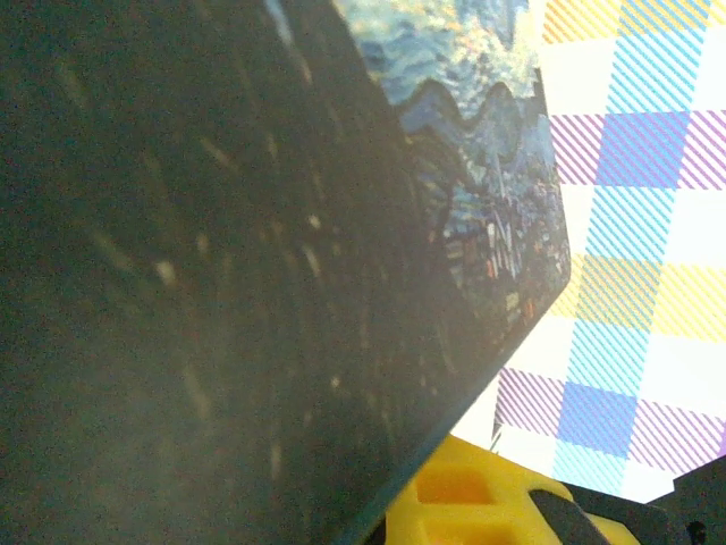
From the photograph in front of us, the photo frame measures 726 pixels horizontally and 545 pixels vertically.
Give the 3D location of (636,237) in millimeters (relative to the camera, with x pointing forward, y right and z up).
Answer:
(546, 347, 45)

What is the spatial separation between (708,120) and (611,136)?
9.5cm

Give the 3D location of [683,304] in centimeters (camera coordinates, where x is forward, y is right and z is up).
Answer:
(53.0, 39.3, -3.7)

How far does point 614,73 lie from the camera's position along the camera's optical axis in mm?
538

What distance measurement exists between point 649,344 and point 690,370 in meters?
0.051

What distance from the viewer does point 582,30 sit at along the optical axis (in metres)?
0.549

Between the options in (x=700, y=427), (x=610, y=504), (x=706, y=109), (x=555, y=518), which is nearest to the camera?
(x=555, y=518)

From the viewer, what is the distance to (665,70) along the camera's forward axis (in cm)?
51.3

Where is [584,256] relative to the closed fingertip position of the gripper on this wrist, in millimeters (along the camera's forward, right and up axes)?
(485, 297, 59)

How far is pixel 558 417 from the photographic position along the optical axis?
2.030 feet

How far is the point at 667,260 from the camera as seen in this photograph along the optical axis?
0.533m

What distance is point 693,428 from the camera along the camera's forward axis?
54.0 cm

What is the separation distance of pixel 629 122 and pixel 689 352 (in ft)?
0.946

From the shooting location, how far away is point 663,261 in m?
0.535

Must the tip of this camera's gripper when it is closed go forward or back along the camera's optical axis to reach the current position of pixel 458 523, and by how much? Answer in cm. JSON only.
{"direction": "back", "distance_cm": 3.6}

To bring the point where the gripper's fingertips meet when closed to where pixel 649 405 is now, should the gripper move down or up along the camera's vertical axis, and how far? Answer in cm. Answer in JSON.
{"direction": "down", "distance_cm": 13.2}

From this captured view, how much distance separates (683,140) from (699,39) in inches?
4.28

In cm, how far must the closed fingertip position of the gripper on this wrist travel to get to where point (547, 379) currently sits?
60.2

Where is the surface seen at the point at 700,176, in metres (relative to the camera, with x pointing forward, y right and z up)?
(0.507, 0.396, 0.112)

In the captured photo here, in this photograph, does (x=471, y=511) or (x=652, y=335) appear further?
(x=652, y=335)

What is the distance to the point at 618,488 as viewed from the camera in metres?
0.590

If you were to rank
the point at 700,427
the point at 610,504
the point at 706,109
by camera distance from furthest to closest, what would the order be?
the point at 700,427
the point at 706,109
the point at 610,504

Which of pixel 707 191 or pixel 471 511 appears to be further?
pixel 707 191

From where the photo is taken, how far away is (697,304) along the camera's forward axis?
0.523 meters

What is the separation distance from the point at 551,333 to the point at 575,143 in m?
0.253

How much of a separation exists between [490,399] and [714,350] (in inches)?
10.42

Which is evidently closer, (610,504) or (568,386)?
(610,504)
